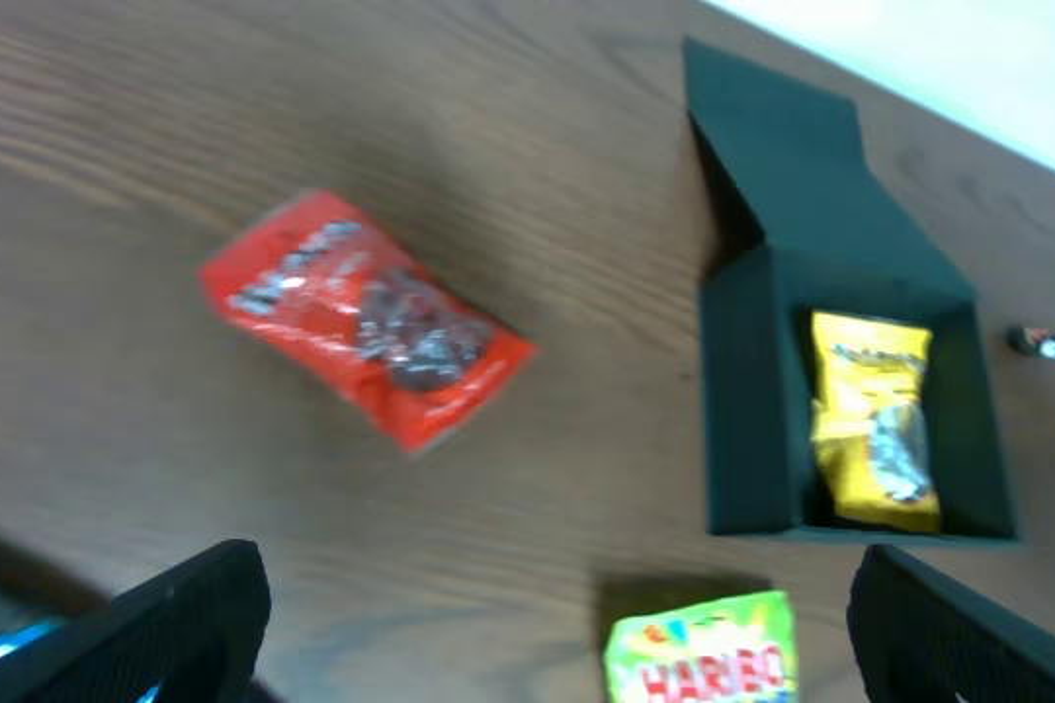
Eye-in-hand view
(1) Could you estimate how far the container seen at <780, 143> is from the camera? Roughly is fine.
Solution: 54 centimeters
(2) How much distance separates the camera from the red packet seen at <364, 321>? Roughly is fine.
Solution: 33 centimeters
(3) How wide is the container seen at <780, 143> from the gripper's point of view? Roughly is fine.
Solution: 21 centimeters
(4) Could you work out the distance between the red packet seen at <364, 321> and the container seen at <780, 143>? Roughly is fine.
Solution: 39 centimeters
